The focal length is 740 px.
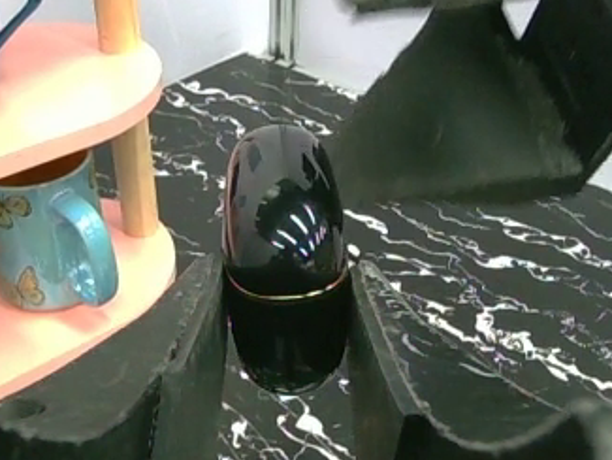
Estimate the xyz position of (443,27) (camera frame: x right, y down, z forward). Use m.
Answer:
(0.042, -0.062, 0.220)

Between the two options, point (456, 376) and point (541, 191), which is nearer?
point (456, 376)

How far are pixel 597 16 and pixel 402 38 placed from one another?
74.7 centimetres

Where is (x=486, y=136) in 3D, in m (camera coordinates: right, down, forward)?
(0.050, -0.026, 0.204)

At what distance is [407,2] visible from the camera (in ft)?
0.40

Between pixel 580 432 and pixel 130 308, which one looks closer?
pixel 580 432

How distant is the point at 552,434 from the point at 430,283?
1.983ft

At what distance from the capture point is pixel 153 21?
33.30 inches

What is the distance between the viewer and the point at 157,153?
0.78 metres

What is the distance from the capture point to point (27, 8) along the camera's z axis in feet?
1.40

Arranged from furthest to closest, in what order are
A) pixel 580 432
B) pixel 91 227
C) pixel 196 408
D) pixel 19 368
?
1. pixel 19 368
2. pixel 91 227
3. pixel 196 408
4. pixel 580 432

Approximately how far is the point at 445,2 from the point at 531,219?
24.27 inches

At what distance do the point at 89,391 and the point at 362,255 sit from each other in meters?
0.58

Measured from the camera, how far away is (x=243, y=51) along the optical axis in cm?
99.5

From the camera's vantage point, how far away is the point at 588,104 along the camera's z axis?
0.647ft

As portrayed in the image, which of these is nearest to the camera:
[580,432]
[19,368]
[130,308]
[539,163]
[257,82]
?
[580,432]

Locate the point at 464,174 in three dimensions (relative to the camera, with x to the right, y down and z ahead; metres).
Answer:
(0.043, -0.015, 0.198)

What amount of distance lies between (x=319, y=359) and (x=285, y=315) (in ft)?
0.04

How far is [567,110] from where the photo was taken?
206 millimetres

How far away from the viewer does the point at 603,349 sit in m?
0.58

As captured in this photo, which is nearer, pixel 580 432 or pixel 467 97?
pixel 580 432

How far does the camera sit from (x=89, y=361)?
0.306 ft

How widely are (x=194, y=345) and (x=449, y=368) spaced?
34 millimetres
